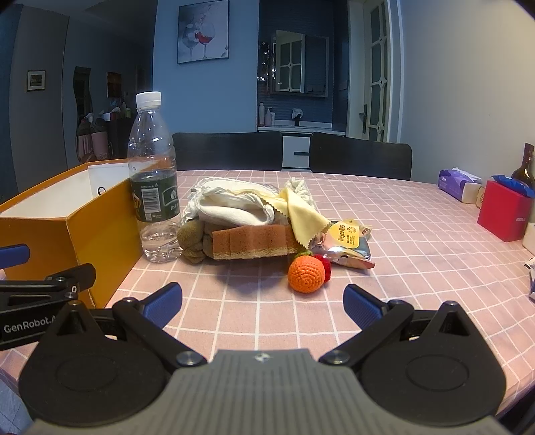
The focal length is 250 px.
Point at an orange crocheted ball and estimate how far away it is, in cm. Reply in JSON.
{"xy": [306, 274], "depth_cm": 26.2}
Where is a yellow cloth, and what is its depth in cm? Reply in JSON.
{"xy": [301, 218], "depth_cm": 29.1}
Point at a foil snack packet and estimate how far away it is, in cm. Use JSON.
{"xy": [348, 248], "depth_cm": 32.6}
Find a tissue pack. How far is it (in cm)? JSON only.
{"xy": [458, 181], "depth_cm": 62.6}
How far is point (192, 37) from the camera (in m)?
1.58
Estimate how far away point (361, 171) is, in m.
0.85
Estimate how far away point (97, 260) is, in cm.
22.8
